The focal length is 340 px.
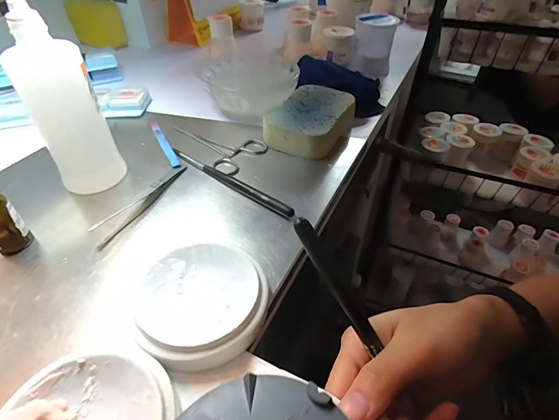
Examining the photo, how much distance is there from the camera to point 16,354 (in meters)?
0.22

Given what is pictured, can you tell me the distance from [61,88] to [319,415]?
0.30 m

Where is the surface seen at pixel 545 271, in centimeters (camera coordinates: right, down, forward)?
(61.3, 14.2, 79.3)

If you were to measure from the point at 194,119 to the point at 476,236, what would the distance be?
0.77 metres

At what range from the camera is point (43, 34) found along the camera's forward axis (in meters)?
0.26

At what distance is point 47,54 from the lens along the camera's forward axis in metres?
0.26

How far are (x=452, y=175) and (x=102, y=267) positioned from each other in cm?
65.2

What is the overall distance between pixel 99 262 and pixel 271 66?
1.091ft

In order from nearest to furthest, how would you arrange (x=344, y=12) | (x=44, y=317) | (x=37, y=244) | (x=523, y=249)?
(x=44, y=317)
(x=37, y=244)
(x=344, y=12)
(x=523, y=249)

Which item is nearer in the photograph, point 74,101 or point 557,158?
point 74,101

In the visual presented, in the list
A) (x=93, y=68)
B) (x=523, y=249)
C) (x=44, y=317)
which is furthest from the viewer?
(x=523, y=249)

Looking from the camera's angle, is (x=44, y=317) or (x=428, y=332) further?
(x=44, y=317)

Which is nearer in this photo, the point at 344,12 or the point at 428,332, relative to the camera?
the point at 428,332

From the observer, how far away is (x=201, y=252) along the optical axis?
255 millimetres

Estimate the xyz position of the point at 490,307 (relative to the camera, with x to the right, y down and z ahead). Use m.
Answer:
(0.137, 0.063, 0.224)

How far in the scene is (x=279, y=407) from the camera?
116 mm

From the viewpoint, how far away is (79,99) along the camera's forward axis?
29.1cm

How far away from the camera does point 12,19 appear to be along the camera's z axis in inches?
9.74

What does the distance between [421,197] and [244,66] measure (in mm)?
684

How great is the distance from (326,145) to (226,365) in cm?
25.1

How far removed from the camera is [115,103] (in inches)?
17.55

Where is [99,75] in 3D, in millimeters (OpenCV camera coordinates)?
(-274, -206, 524)

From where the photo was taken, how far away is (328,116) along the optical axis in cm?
38.5
